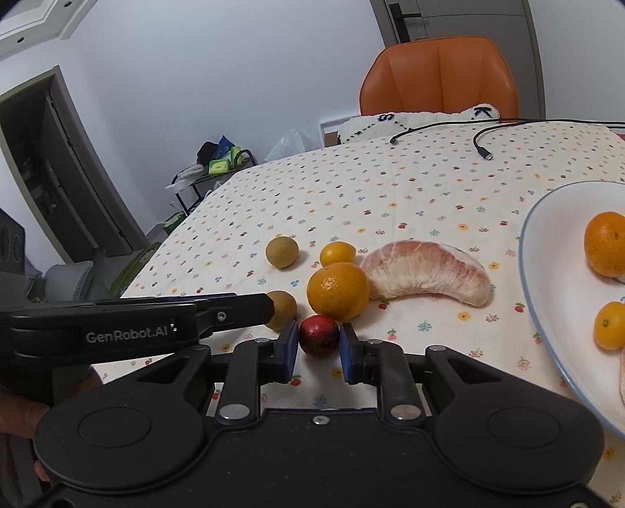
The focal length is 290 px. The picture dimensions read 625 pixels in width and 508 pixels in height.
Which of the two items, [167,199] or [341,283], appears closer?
[341,283]

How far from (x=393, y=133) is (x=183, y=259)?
62.3 centimetres

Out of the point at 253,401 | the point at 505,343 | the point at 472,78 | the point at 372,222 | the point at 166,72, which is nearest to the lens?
the point at 253,401

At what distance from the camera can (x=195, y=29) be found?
1290 mm

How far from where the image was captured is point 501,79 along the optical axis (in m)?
0.52

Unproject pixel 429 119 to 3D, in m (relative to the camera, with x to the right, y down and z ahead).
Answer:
(0.287, -0.371, 0.677)

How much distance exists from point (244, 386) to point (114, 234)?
10.251 ft

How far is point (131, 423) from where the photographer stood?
1.75 inches

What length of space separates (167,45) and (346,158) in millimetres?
1930

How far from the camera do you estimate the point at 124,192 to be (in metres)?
2.23

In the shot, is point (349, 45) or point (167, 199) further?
point (167, 199)

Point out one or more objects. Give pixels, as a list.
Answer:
- cluttered wire rack [211,172]

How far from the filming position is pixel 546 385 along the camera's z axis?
105mm

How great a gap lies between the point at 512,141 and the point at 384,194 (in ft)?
0.71

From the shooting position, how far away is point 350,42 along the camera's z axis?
49.12 inches

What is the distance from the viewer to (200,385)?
75mm

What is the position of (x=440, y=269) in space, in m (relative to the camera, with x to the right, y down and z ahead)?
(0.075, 0.006, 0.173)

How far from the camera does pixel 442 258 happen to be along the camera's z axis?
175 mm
